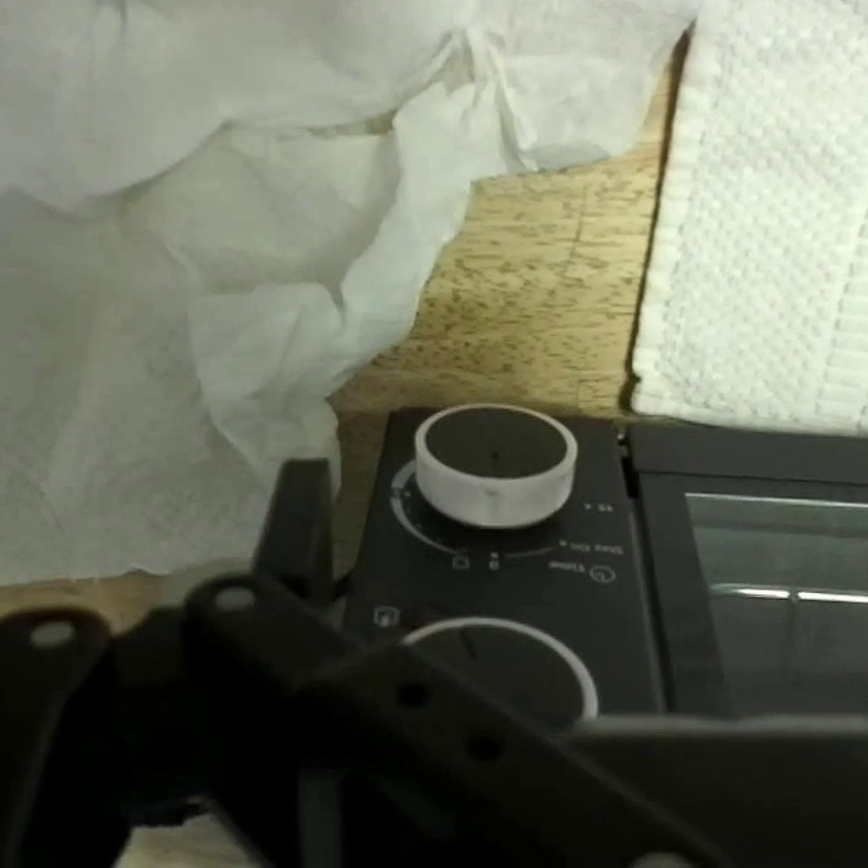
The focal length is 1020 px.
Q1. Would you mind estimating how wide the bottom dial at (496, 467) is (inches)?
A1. 1.6 inches

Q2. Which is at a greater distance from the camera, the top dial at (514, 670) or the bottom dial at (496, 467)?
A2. The bottom dial

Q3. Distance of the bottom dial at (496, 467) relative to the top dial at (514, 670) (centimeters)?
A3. 7.0 centimeters

